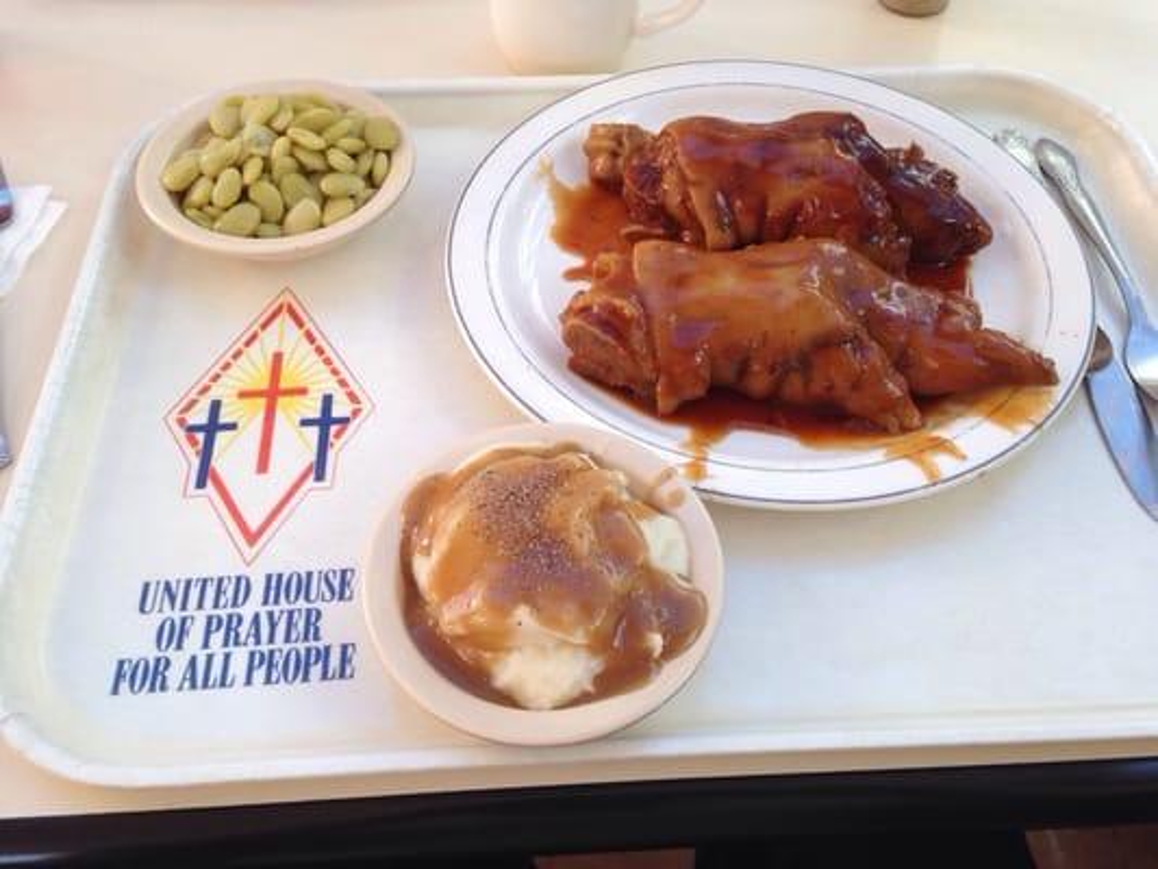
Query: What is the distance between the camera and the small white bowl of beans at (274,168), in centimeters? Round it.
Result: around 65 centimeters
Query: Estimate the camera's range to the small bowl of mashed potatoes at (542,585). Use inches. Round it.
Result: around 19 inches
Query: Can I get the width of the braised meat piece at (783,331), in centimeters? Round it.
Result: around 6 centimeters
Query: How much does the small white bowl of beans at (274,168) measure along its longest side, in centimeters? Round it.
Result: around 12 centimeters
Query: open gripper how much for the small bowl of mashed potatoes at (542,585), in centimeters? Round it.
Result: around 12 centimeters
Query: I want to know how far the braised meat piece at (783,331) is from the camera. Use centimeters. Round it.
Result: around 59 centimeters
